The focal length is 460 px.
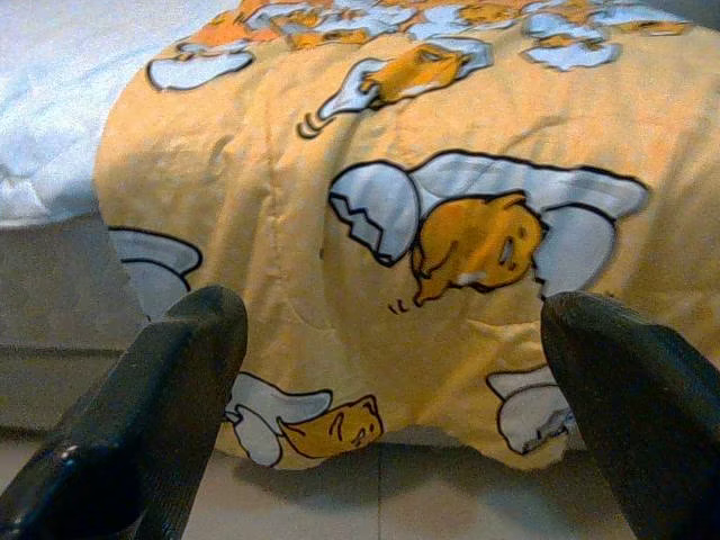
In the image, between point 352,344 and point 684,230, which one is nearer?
point 684,230

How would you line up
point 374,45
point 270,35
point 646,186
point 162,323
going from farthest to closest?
1. point 270,35
2. point 374,45
3. point 646,186
4. point 162,323

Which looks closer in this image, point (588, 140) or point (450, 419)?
point (588, 140)

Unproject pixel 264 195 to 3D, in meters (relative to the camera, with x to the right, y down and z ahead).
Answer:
(-0.094, -0.073, 0.458)

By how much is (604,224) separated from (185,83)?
0.480 meters

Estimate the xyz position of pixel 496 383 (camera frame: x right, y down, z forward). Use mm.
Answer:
(154, 128, 506)

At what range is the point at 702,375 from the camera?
0.065 meters

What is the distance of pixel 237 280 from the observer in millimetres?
495

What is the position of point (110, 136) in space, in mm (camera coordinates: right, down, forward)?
(-271, -144, 498)

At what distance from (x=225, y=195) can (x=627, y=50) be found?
0.512 m

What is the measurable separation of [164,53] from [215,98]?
7.90 inches

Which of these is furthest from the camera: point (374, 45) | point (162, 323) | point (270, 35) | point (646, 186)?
point (270, 35)

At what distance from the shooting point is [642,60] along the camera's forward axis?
525 mm

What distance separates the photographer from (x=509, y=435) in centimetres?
52.7

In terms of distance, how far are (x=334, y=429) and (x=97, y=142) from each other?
44.2 centimetres

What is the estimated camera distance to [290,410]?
56.6 centimetres

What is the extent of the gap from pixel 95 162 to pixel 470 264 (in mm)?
414

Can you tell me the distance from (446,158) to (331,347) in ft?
0.808

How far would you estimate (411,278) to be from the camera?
0.481 metres

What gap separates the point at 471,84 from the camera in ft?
1.604

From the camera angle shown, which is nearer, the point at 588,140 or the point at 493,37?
the point at 588,140

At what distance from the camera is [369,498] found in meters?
0.709

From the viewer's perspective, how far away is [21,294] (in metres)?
0.575
